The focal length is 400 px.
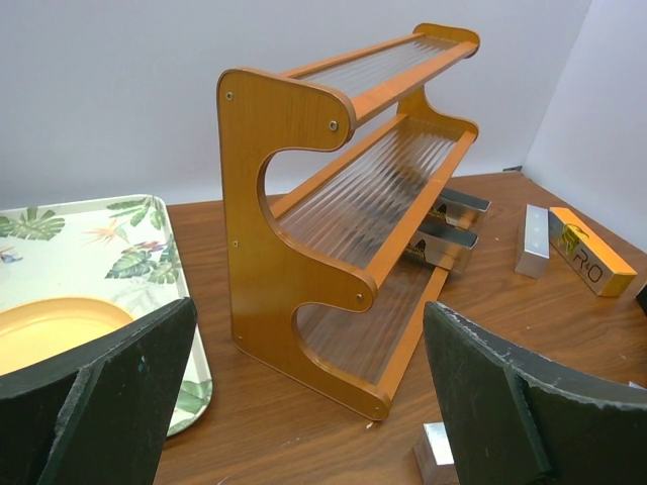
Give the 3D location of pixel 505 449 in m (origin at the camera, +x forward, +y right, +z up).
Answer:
(0.084, 0.038, -0.044)

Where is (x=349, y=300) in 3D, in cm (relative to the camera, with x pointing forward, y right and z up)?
(33.0, 1.6, -4.6)

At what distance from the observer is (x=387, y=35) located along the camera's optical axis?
2.255ft

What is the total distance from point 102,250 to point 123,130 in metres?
0.199

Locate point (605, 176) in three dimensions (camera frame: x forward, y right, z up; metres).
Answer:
(0.825, 0.583, 0.147)

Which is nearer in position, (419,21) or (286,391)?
(286,391)

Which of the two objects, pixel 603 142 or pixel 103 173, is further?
pixel 603 142

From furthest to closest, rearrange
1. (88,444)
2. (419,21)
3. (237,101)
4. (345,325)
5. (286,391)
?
1. (419,21)
2. (345,325)
3. (286,391)
4. (237,101)
5. (88,444)

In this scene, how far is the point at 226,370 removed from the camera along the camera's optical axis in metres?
0.433

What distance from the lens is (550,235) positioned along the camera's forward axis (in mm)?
709

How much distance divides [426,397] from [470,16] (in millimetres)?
677

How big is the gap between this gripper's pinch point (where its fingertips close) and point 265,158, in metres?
0.179

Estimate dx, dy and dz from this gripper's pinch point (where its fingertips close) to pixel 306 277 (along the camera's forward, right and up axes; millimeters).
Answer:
(192, -12, -3)

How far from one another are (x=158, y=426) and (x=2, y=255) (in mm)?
579

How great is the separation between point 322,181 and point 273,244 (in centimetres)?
16.0

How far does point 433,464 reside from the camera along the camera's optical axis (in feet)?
1.113

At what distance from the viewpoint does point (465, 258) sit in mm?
553

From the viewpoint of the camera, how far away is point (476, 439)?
0.099 metres

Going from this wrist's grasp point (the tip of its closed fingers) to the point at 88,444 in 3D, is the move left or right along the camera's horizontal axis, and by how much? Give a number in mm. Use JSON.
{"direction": "left", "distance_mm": 41}

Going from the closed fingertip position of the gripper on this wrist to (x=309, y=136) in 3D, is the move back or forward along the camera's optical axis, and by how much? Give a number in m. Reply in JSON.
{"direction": "forward", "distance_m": 0.122}

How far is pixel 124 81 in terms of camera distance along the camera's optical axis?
1.920ft

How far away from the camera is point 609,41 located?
782 millimetres

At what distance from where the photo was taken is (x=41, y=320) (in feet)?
1.425

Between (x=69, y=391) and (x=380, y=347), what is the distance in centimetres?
42.1

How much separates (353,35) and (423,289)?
44.3 cm

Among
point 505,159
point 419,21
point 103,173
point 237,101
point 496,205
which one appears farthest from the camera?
point 505,159

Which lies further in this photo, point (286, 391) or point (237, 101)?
point (286, 391)
